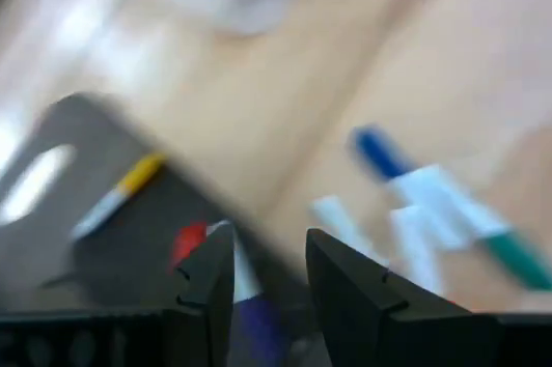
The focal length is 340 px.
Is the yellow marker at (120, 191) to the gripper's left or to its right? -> left
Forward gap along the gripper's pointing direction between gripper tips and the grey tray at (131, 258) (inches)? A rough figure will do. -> 5in
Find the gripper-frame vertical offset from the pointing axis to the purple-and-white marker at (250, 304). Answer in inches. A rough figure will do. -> down 4in
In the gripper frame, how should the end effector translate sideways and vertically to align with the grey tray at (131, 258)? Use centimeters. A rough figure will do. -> left 9cm, down 8cm
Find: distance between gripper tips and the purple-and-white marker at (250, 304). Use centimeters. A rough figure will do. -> 12cm
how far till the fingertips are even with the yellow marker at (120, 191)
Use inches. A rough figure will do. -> 5in
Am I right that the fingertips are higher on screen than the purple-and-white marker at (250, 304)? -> yes
